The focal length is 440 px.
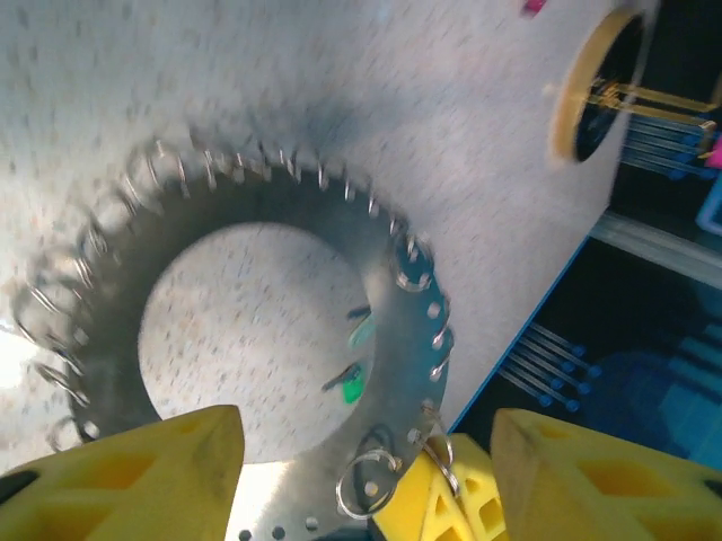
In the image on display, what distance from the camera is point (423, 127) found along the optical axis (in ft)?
0.94

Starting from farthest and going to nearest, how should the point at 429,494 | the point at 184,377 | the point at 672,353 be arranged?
1. the point at 672,353
2. the point at 184,377
3. the point at 429,494

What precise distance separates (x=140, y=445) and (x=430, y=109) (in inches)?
10.32

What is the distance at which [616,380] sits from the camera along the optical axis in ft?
2.44

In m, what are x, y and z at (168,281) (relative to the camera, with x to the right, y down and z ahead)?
(-0.086, 0.005, 0.197)

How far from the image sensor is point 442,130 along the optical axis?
30.4 cm

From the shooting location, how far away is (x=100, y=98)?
5.74 inches

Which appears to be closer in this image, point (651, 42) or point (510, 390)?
point (651, 42)

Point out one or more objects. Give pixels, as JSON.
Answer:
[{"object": "keyring", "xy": [339, 214]}]

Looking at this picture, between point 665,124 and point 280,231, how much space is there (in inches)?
26.28

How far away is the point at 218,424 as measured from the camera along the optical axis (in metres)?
0.08

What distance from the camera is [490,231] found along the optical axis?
0.46 meters

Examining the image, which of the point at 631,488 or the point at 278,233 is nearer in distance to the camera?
the point at 631,488

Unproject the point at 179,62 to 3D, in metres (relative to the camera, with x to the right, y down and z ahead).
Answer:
(-0.066, -0.076, 0.159)

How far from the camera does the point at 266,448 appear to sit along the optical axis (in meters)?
0.32

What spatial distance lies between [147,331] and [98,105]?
0.10 m

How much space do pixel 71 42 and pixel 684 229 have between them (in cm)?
91.2

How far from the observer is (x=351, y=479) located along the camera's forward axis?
0.517ft
